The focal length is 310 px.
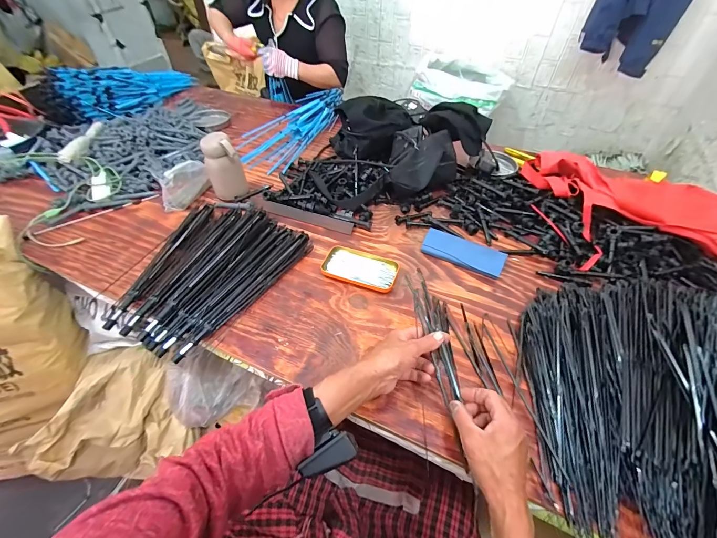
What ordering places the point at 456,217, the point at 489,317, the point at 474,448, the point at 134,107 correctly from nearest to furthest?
the point at 474,448 → the point at 489,317 → the point at 456,217 → the point at 134,107

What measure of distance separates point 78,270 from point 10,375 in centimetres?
35.5

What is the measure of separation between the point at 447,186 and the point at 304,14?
0.882 meters

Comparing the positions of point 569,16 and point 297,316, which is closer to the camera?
point 297,316

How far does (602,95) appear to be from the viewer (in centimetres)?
134.2

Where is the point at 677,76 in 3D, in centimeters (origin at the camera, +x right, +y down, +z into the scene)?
(122.5, -73.9, 119.5)

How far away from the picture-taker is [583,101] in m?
1.387

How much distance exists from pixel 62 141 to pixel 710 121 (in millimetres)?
2037

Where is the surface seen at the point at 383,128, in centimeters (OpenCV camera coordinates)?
(6.4, -36.3, 80.8)

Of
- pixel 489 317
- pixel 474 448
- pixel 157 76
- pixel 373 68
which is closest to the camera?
pixel 474 448

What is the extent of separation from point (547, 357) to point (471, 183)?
468 millimetres

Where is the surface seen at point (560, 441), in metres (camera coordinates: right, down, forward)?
(0.268, 0.228, 0.413)

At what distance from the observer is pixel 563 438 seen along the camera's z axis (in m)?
0.413

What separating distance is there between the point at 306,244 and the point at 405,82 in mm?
1447

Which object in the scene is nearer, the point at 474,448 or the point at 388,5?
the point at 474,448

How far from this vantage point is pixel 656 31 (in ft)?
3.489

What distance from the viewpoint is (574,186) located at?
724 mm

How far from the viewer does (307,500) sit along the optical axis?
0.555 meters

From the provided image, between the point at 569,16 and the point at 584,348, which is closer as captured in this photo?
the point at 584,348

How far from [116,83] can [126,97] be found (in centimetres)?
6.5

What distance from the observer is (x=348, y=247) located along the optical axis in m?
0.651

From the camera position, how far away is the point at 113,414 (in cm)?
72.1

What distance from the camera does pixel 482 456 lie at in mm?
355
